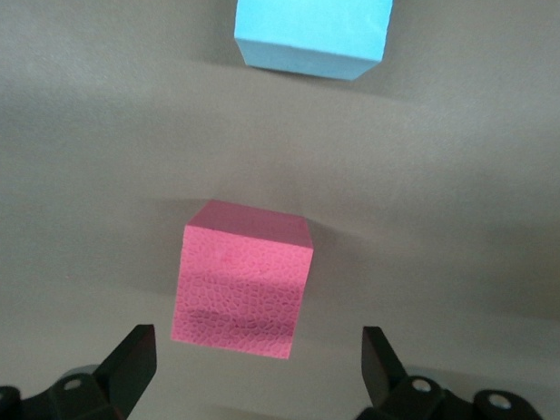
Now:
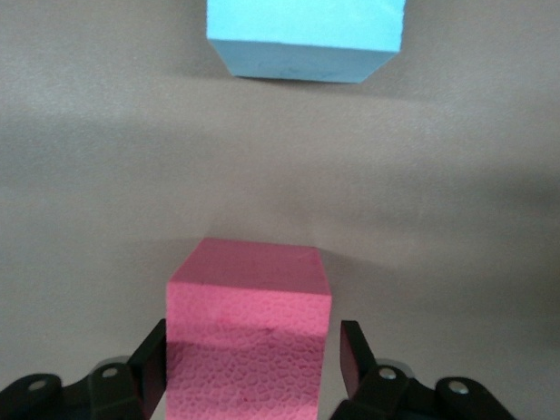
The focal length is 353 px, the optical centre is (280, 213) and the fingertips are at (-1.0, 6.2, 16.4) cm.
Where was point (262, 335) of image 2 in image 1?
[256, 275]
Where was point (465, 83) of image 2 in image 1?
[439, 87]
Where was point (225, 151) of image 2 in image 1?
[235, 128]
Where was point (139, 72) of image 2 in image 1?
[166, 55]
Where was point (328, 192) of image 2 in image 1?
[318, 170]
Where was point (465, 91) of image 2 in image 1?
[438, 94]
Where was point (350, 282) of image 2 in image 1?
[330, 247]
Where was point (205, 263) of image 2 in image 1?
[213, 216]
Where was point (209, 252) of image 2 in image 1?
[216, 209]
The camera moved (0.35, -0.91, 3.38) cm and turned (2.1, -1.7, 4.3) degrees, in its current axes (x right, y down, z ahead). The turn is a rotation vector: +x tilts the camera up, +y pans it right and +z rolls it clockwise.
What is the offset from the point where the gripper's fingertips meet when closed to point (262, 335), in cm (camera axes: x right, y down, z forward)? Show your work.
Same point in image 1: (256, 275)
Lens distortion: small
With the camera's turn undone = (256, 275) rotated by (-2.1, 1.7, -4.3) degrees = (272, 290)
Parallax in y = 290 - 335 = -45 px
Pixels from centre = 290 - 213 = 77 px
Depth = (focal length * move down - pixels from centre * move ahead) / parallax = (353 * (-0.91) - 77 * 3.38) / (-45) = (-321.23 - 260.26) / (-45) = -581.49 / (-45) = 12.9 cm
Right of the camera = (x - centre x) * depth / focal length = (262 - 280) * 12.9 / 353 = -0.7 cm
Down from the camera = (y - centre y) * depth / focal length = (335 - 213) * 12.9 / 353 = 4.5 cm
From the fingertips = (right, down, depth) - fingertips = (-0.7, 4.5, 12.9) - (-1.0, 6.2, 16.4) = (0.3, -1.7, -3.5) cm
Would the fingertips close on that exact spot? no
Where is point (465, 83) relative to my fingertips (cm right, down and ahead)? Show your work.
Same point in image 1: (439, 87)
Lens distortion: small
With the camera's turn undone = (439, 87) rotated by (-2.1, 1.7, -4.3) degrees = (440, 88)
Parallax in x = 440 - 465 = -25 px
Pixels from centre = 440 - 280 = 160 px
Depth = (focal length * move right - pixels from centre * move ahead) / parallax = (353 * 0.35 - 160 * 3.38) / (-25) = (123.55 - 540.8) / (-25) = -417.25 / (-25) = 16.7 cm
Right of the camera = (x - centre x) * depth / focal length = (465 - 280) * 16.7 / 353 = 8.8 cm
Down from the camera = (y - centre y) * depth / focal length = (83 - 213) * 16.7 / 353 = -6.2 cm
From the fingertips = (right, down, depth) - fingertips = (8.8, -6.2, 16.7) - (-1.0, 6.2, 16.4) = (9.8, -12.4, 0.3) cm
Would the fingertips close on that exact spot? no
